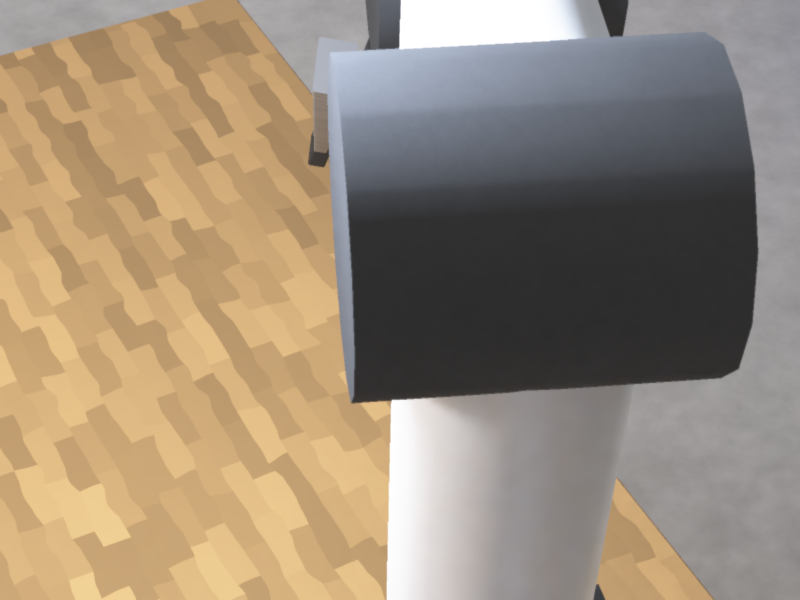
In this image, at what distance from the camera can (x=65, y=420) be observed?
3.904 ft

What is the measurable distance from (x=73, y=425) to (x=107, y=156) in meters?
0.26

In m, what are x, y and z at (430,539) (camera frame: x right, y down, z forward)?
(0.010, 0.082, 0.672)

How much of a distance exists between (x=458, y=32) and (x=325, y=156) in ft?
1.65

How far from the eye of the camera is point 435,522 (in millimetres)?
662

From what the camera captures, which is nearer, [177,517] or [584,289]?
[584,289]

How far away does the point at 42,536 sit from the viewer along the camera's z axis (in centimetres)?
112.1

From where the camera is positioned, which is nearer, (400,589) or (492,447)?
(492,447)

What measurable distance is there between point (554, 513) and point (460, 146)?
16.0 centimetres

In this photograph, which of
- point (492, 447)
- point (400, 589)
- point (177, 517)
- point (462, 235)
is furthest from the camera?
point (177, 517)

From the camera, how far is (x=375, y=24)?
2.953 feet

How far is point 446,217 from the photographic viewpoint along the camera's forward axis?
0.53 m

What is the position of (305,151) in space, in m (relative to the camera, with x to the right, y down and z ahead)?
(-0.067, -0.105, 1.387)

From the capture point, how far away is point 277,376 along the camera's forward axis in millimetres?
1218

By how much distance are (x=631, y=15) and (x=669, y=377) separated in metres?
2.52

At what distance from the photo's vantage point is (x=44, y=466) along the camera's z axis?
1.16 meters

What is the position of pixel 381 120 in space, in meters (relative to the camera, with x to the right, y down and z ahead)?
(-0.005, -0.049, 0.539)

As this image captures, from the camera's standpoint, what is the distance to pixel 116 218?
133.2 centimetres

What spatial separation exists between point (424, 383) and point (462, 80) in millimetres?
86

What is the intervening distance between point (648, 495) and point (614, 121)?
1796 millimetres

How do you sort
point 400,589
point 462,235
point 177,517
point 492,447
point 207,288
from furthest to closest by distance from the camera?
point 207,288 → point 177,517 → point 400,589 → point 492,447 → point 462,235

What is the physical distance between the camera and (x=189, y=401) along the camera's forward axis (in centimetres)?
120.2

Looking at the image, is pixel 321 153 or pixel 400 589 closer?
pixel 400 589
